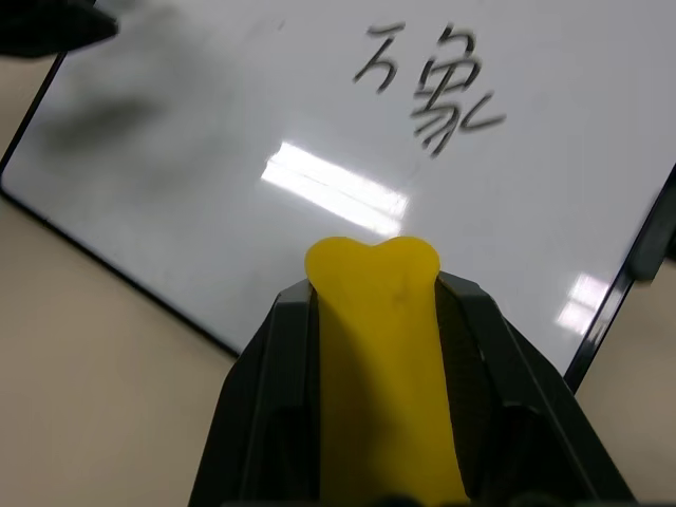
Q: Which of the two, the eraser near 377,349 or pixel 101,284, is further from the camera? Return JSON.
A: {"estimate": "pixel 101,284"}
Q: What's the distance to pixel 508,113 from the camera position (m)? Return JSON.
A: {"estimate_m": 0.175}
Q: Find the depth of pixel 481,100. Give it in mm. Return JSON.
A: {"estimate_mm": 178}
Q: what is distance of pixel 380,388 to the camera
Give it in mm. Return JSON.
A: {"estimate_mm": 88}
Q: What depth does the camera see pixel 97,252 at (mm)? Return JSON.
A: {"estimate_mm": 208}
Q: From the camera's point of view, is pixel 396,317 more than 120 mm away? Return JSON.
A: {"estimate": false}
